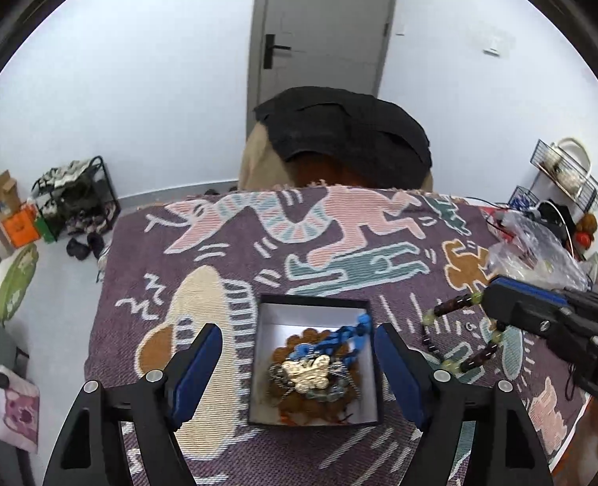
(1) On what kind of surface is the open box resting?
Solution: The open box is resting on a purple woven cloth decorated with animal figures.
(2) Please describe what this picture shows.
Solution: The picture shows robotic grippers above a patterned cloth, with an open box of beaded jewelry in the center and a beaded bracelet held by a gripper at the right, in a white-walled room.
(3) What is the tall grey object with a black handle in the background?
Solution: A closed door.
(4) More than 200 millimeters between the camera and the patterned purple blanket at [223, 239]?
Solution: yes
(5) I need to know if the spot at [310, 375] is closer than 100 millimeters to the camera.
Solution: no
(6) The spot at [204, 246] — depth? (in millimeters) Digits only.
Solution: 324
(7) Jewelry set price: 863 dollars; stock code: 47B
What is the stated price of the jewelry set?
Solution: The stated price of the jewelry set is 863 dollars.
